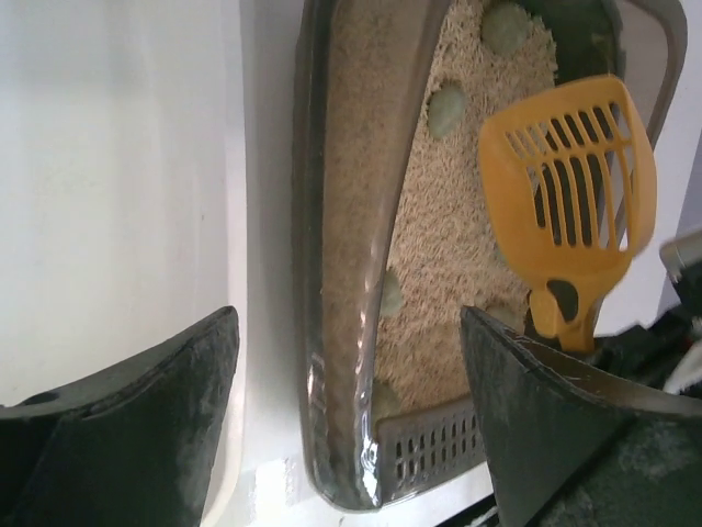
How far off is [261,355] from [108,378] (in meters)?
0.201

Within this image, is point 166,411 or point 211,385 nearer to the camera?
point 166,411

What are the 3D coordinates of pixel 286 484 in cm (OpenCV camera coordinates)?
(-5.1, 16.8, 32.4)

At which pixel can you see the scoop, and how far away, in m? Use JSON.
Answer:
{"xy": [570, 187], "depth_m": 0.257}

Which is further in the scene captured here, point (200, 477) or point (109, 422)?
point (200, 477)

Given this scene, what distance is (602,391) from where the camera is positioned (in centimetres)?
7.5

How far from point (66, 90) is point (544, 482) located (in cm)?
23.6

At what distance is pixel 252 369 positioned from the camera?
11.12 inches

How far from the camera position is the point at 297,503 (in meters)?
0.335

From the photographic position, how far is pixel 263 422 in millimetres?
298

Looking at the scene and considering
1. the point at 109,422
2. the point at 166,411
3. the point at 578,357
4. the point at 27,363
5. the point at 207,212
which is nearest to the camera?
the point at 109,422

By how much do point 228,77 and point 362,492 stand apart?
0.231 metres

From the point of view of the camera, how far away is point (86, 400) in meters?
0.072

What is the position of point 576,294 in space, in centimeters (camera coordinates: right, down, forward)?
(13.4, 1.8, 25.5)

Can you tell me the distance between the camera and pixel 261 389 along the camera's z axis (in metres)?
0.290

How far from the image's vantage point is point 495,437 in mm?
113

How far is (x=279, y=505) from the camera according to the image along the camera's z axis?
0.325 metres

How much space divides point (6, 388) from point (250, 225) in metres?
0.147
